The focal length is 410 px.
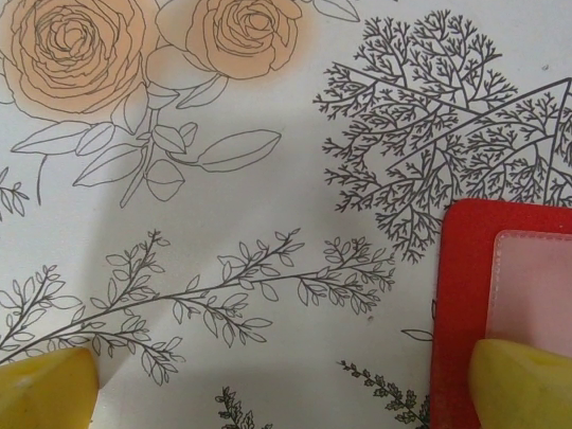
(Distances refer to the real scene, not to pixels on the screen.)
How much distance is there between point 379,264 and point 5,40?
0.347ft

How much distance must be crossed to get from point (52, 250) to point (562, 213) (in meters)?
0.122

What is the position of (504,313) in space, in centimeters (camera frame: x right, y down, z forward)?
(5.1, 2.3, 9.7)

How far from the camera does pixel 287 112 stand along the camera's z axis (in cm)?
9.9

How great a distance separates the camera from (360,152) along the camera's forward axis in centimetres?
9.9

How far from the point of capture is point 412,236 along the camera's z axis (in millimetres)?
98

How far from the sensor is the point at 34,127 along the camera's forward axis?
97 millimetres

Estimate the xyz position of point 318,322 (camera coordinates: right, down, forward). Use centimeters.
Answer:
(0.7, 2.5, 9.7)

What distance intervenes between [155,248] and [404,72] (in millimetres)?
73

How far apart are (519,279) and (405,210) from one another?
0.031 metres

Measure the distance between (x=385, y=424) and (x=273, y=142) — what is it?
2.79 inches

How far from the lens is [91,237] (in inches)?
3.80

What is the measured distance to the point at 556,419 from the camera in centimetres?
6.8

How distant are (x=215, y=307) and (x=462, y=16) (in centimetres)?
9.2

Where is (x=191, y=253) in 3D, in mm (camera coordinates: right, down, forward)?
(-22, 9, 97)

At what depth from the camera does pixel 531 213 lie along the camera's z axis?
3.88 inches

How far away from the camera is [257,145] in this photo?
0.323 feet

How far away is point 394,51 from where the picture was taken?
100 mm
